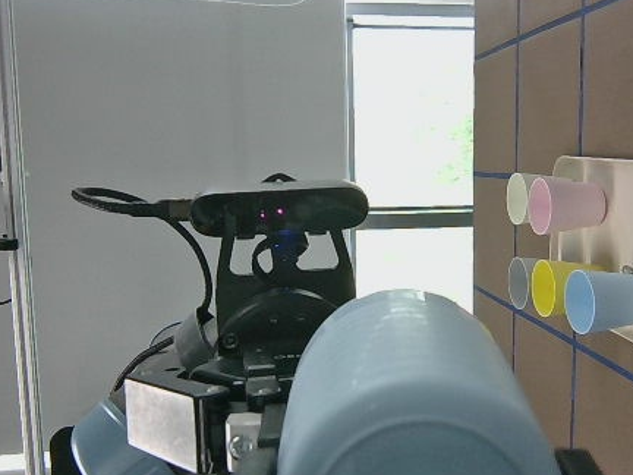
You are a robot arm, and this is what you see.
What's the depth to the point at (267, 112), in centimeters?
230.1 centimeters.

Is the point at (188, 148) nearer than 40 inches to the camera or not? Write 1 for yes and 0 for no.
0

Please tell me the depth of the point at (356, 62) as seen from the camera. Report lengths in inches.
95.0 inches.

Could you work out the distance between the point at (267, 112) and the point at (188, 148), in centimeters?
29.0 centimeters.

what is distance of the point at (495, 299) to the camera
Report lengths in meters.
1.317 meters.

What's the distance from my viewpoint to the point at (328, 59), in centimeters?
229.4 centimeters.

